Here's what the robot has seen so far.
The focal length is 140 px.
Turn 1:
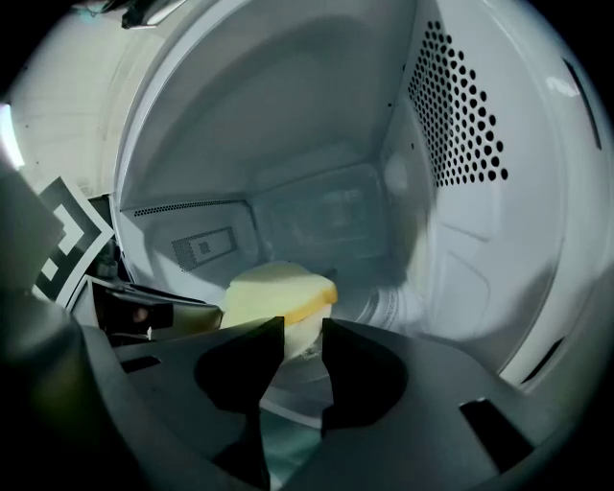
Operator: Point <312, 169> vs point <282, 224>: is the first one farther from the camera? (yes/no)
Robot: No
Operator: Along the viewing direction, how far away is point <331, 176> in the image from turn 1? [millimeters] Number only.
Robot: 244
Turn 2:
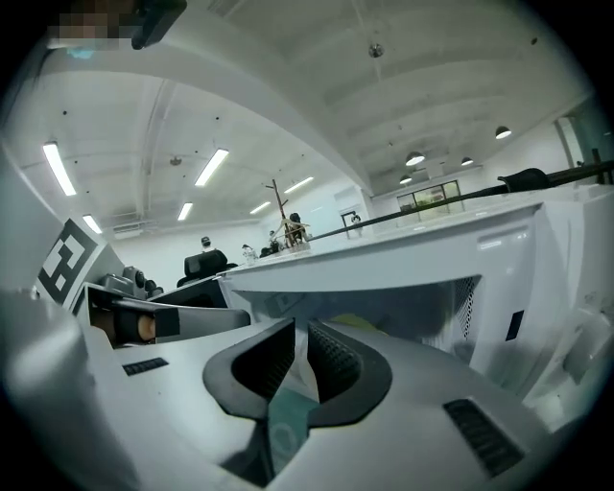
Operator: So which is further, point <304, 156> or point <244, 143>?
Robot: point <304, 156>
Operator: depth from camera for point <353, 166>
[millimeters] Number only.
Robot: 2869
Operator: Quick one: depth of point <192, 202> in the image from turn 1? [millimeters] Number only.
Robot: 202
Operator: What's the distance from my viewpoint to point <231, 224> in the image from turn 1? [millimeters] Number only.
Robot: 298
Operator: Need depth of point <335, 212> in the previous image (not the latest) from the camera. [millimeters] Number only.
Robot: 263
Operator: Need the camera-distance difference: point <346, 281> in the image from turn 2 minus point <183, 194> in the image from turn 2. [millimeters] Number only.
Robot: -3020
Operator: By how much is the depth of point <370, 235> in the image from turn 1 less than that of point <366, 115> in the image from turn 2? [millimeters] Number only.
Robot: 2107
